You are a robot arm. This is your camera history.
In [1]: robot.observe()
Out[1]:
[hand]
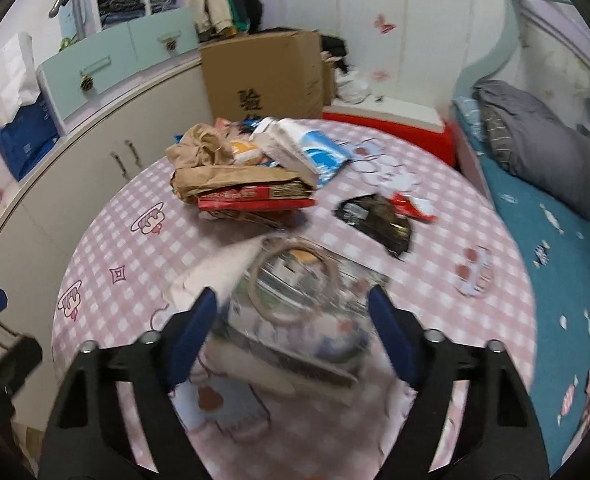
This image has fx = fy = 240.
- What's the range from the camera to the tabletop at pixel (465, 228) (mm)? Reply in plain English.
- The tabletop at pixel (465, 228) appears at a camera distance of 212 mm.
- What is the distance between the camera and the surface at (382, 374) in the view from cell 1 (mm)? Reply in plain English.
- The distance between the camera and the surface at (382, 374) in the view from cell 1 comes out to 143 mm.
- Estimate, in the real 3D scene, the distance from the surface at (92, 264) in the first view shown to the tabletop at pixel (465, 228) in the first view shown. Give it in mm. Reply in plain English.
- The direct distance between the surface at (92, 264) in the first view shown and the tabletop at pixel (465, 228) in the first view shown works out to 439 mm.
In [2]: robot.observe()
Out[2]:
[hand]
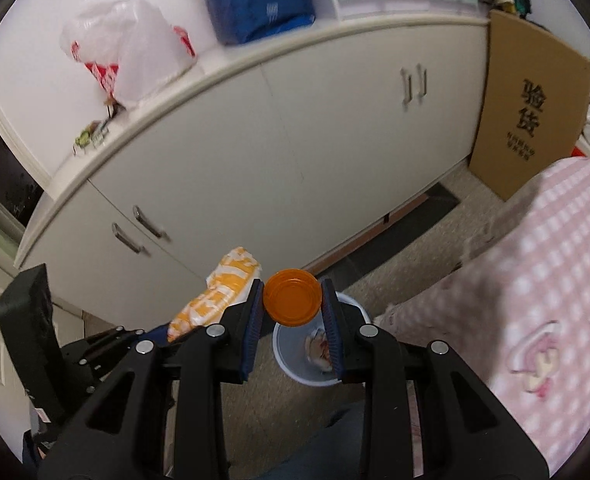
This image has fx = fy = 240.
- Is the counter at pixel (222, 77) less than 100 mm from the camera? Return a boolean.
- False
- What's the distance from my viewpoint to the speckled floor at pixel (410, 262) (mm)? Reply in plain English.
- Seen from the camera, the speckled floor at pixel (410, 262) lies at a depth of 830 mm.
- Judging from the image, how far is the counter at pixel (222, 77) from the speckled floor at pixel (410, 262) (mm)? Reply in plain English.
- The real-world distance between the counter at pixel (222, 77) and the speckled floor at pixel (410, 262) is approximately 839 mm.
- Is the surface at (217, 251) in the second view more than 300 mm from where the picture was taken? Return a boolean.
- True
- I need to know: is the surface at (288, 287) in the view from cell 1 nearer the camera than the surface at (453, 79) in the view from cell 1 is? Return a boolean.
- True
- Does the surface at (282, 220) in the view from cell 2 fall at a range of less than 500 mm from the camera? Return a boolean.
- False
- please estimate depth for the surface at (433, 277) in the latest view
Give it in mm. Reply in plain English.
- The estimated depth of the surface at (433, 277) in the latest view from the camera is 768 mm.
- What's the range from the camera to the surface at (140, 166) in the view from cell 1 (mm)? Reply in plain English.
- Seen from the camera, the surface at (140, 166) in the view from cell 1 lies at a depth of 709 mm.
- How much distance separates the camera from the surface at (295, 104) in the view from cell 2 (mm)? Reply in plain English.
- The surface at (295, 104) in the view from cell 2 has a depth from the camera of 409 mm.
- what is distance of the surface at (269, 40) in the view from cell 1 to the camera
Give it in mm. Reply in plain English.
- As far as I can tell, the surface at (269, 40) in the view from cell 1 is 620 mm from the camera.
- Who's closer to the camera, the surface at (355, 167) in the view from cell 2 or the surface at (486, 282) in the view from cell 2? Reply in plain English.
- Weighing the surface at (355, 167) in the view from cell 2 against the surface at (486, 282) in the view from cell 2 for camera distance, the nearer is the surface at (486, 282) in the view from cell 2.
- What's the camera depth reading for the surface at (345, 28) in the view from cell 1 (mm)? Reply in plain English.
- The distance between the camera and the surface at (345, 28) in the view from cell 1 comes out to 958 mm.
